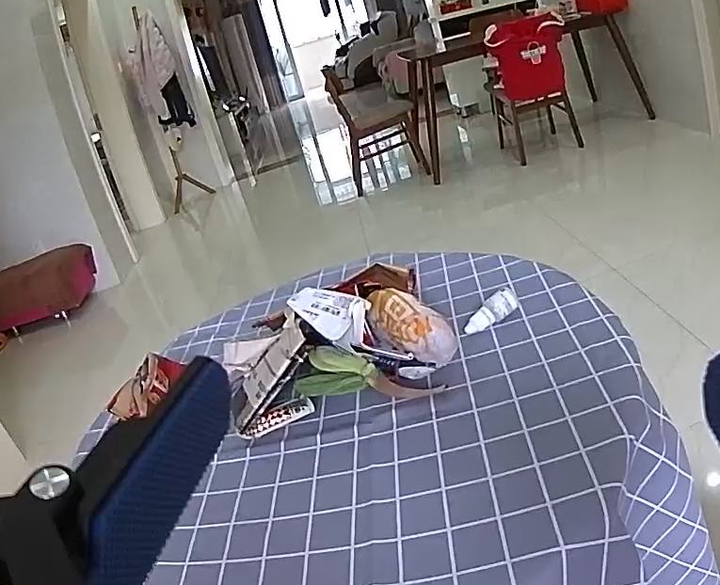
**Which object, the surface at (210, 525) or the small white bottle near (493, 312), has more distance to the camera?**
The small white bottle near (493, 312).

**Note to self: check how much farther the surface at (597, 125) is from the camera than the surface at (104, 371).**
0.91 metres.

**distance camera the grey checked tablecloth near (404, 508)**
0.38 metres.

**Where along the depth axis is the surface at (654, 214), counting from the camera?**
2.09 metres.

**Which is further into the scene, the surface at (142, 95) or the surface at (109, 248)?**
The surface at (142, 95).

